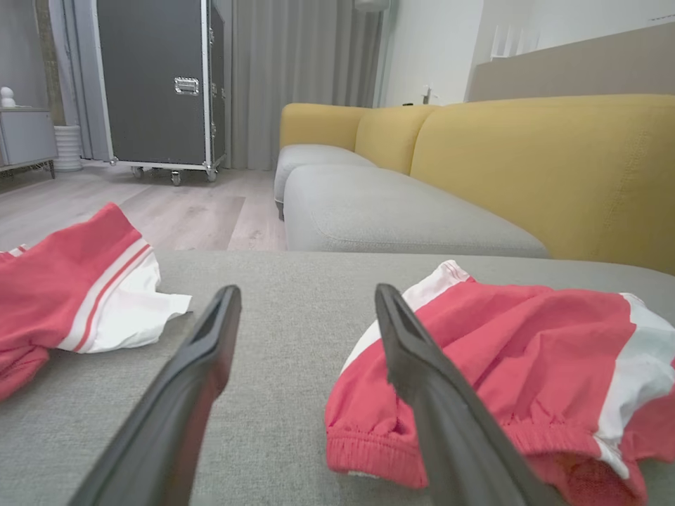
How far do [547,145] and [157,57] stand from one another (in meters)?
2.416

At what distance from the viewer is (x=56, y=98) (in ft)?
8.495

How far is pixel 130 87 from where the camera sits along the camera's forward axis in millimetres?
2262

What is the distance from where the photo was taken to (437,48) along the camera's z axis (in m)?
2.282

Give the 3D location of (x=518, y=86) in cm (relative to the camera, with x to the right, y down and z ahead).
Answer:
(78.0, -71.9, 156.8)

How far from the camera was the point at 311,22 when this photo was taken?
3.346 metres

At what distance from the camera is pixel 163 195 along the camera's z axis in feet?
7.429

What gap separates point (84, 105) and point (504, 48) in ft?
11.626

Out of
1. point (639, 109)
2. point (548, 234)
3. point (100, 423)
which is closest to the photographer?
point (100, 423)

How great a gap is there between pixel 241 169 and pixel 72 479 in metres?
3.564

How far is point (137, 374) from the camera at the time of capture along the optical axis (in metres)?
0.231

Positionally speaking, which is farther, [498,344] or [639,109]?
[639,109]

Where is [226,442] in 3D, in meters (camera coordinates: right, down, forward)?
(-0.066, 0.113, 0.194)

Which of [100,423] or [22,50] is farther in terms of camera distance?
[22,50]

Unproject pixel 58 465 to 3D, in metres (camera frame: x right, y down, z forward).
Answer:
(-0.153, 0.117, 0.165)

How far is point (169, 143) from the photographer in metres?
2.439

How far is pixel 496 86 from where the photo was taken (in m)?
1.722

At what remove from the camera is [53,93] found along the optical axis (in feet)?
8.432

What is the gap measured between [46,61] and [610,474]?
3.725 m

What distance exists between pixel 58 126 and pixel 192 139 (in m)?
1.294

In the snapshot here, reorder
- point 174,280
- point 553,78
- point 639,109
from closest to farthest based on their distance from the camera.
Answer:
point 174,280
point 639,109
point 553,78

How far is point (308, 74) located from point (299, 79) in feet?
0.327

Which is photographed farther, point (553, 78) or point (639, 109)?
point (553, 78)
